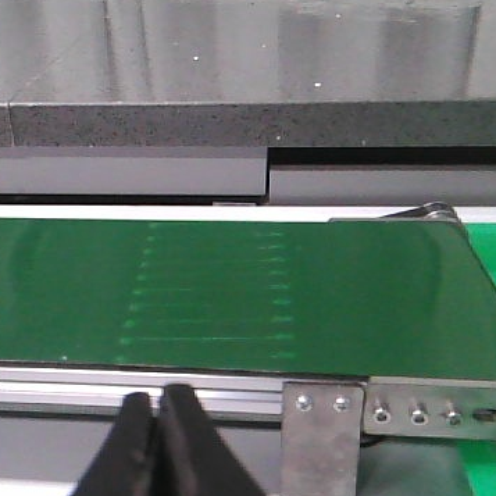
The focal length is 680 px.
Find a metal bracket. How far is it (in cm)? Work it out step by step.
Location: (321, 411)
Opposite edges: (283, 442), (359, 444)
Apparent span = √((359 − 283)² + (444 − 442)²) = 76 px
Real span ≈ 3.2 cm
Distance from the camera = focal length × real span ÷ apparent span = 680 × 3.2 ÷ 76 = 28.6 cm
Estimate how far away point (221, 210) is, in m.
0.57
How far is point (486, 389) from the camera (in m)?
0.27
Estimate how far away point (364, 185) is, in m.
0.55
